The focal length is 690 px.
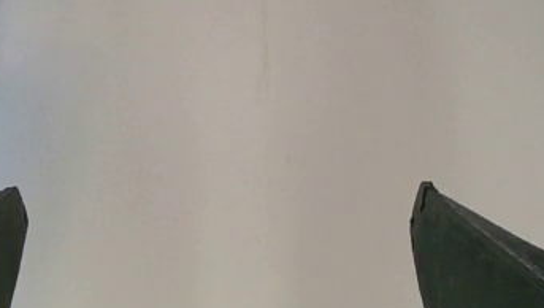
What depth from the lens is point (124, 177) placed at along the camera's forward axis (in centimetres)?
48.0

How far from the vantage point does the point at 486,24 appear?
1.668 feet

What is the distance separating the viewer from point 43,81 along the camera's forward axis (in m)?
0.493

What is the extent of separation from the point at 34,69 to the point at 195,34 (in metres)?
0.123

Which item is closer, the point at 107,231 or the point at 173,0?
the point at 107,231

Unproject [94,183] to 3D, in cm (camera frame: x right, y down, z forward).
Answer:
(-12.7, 2.0, 47.9)

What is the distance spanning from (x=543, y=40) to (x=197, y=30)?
25.2 cm

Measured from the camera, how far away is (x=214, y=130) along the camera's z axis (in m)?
0.488

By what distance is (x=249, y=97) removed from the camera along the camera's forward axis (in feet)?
1.620

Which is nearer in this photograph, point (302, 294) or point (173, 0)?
point (302, 294)

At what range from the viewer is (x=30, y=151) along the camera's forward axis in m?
0.483

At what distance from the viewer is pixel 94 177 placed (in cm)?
48.0

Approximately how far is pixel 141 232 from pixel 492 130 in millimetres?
256

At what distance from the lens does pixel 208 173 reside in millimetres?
482

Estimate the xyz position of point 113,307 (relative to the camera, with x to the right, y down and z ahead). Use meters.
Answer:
(-0.109, 0.104, 0.463)

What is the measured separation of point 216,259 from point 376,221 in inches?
4.44

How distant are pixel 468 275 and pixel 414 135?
381 mm

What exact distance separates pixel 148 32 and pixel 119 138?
0.083m

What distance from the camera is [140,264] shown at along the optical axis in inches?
18.44

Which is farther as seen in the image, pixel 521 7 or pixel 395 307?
pixel 521 7

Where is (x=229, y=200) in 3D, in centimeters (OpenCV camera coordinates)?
(-3.1, 3.2, 47.9)
